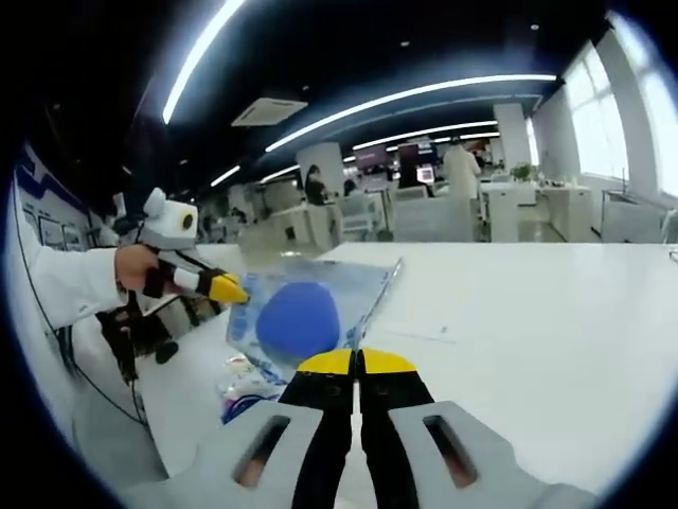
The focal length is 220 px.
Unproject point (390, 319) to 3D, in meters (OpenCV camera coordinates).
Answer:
(0.097, 0.177, 0.526)

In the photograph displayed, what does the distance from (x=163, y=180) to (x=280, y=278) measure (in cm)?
568.5

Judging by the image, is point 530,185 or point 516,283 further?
point 530,185

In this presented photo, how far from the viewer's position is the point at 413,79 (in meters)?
2.805

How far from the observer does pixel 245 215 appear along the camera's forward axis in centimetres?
494.0

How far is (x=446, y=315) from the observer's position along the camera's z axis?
48.2cm

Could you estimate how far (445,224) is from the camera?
44.16 inches

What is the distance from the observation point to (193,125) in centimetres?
254.6

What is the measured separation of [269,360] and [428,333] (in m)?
0.356

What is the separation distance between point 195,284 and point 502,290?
26.32 inches

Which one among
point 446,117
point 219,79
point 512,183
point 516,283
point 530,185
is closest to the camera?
point 516,283

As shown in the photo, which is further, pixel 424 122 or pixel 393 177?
pixel 424 122

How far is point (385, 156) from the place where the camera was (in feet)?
10.972

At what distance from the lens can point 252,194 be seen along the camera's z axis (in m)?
4.867

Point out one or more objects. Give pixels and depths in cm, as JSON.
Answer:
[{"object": "small printed packet", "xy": [243, 384], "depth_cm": 31.9}, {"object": "table", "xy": [530, 329], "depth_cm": 33.6}]

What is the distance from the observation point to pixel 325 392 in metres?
0.066

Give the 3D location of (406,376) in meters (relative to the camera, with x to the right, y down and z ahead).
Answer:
(0.021, 0.050, 0.074)

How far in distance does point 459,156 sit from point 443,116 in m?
3.109
